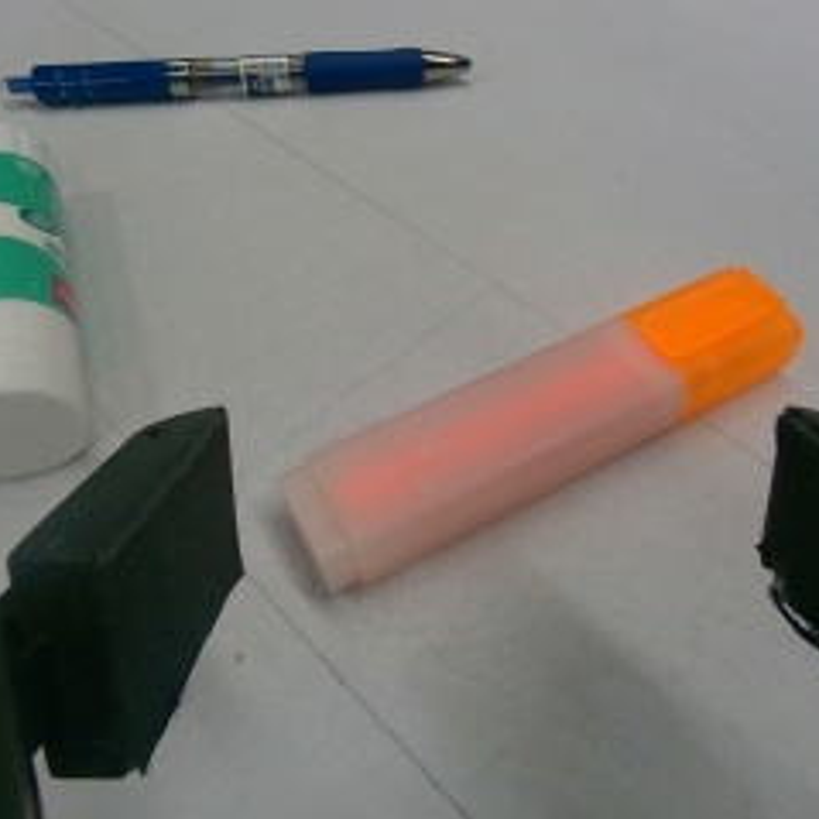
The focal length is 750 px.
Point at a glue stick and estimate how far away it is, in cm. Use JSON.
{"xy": [18, 419], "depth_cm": 14.0}
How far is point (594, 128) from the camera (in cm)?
23.3
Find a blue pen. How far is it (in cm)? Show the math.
Pixel: (316, 73)
Edge pixels: (5, 87), (467, 66)
Apparent span = √((467 − 5)² + (87 − 66)²) = 462 px
Actual span ≈ 14.7 cm
Depth = focal length × actual span ÷ apparent span = 750 × 14.7 ÷ 462 = 23.9 cm
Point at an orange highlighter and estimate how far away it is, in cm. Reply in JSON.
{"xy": [395, 488], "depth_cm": 13.6}
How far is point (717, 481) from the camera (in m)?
0.155
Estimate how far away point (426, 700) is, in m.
0.127
